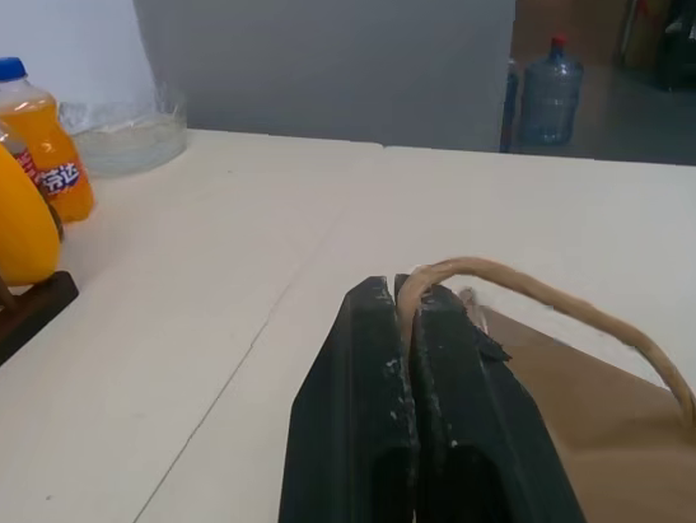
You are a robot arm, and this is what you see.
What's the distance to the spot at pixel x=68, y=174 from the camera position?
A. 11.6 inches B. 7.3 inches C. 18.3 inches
C
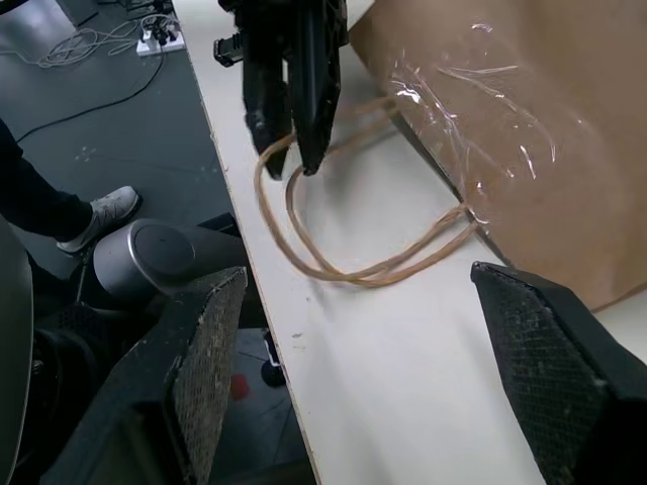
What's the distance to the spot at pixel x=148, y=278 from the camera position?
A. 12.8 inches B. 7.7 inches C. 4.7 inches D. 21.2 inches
A
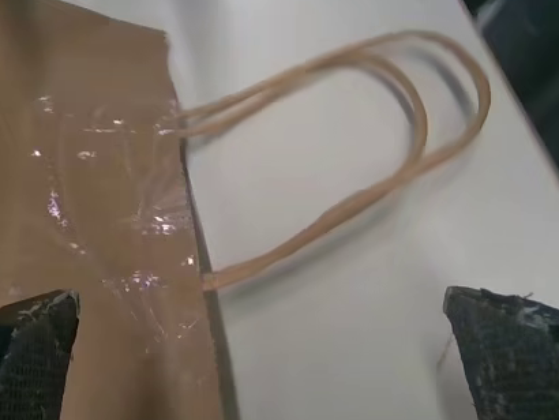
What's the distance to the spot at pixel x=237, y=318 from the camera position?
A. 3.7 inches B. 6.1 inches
B
